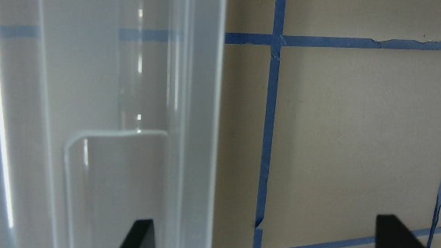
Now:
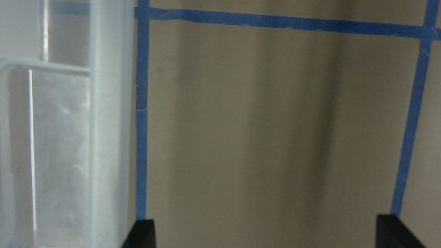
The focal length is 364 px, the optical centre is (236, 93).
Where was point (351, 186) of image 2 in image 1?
[222, 180]
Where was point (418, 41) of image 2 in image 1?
[269, 47]
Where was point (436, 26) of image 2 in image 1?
[283, 33]
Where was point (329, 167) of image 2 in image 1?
[201, 165]
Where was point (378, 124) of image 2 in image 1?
[241, 122]
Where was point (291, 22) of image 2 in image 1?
[153, 34]
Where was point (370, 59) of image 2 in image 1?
[229, 66]
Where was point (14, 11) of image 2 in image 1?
out of view
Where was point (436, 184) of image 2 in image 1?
[293, 167]
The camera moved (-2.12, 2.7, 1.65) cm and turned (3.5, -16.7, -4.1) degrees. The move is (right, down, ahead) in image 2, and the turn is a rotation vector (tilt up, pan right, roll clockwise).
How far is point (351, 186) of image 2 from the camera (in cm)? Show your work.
Same point in image 1: (222, 180)
Lens distortion: small
Without the rotation = (222, 180) rotated by (-3.5, 16.7, 4.1) degrees = (323, 210)
Shift in x = 323 - 351 = -28 px
Pixels from centre = 323 - 236 = 87 px
Depth = (focal length * move right - pixels from centre * move ahead) / shift = (364 * (-2.12) - 87 * 1.65) / (-28) = (-771.68 - 143.55) / (-28) = -915.23 / (-28) = 32.7 cm
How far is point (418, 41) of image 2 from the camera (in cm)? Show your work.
Same point in image 1: (269, 47)
Lens distortion: small
Without the rotation = (269, 47) rotated by (-3.5, 16.7, 4.1) degrees = (384, 74)
Shift in x = 384 - 418 = -34 px
Pixels from centre = 384 - 236 = 148 px
Depth = (focal length * move right - pixels from centre * move ahead) / shift = (364 * (-2.12) - 148 * 1.65) / (-34) = (-771.68 - 244.2) / (-34) = -1015.88 / (-34) = 29.9 cm
